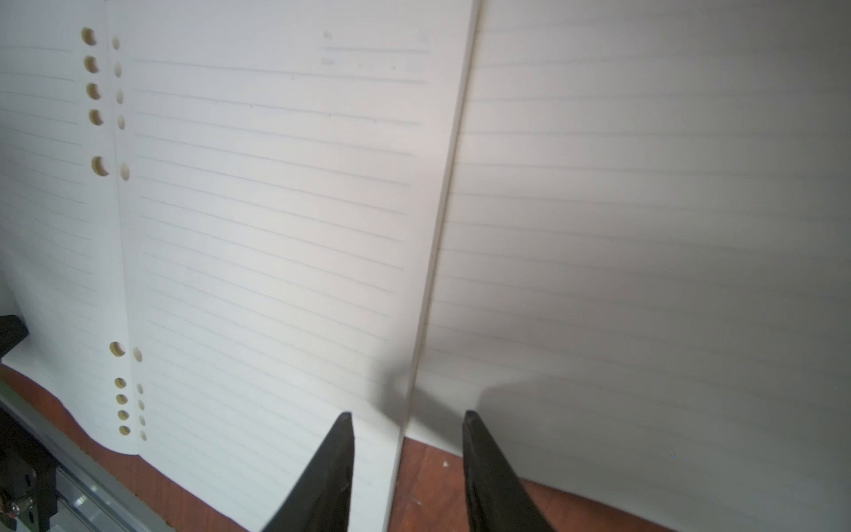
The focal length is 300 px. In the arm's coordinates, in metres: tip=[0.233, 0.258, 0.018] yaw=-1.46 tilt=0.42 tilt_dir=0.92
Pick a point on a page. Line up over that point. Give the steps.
Page: at (639, 318)
Where the gripper would land: (426, 416)
Gap right in the image ≈ 0.058 m
Gap up in the image ≈ 0.041 m
Image right, in the arm's axes = (cos(yaw), sin(yaw)) = (cos(-1.46), sin(-1.46)) = (0.111, -0.994)
Image up, in the arm's axes = (-sin(yaw), cos(yaw)) = (0.994, 0.111)
Move = gap right · image right + gap up · image up = 0.058 · (0.111, -0.994) + 0.041 · (0.994, 0.111) = (0.047, -0.053) m
New position = tip + move = (0.233, 0.258) + (0.047, -0.053) = (0.280, 0.205) m
Length of the move = √(0.047² + (-0.053)²) = 0.071 m
Lined up already (within 0.02 m)? 0.071 ≥ 0.02, so no
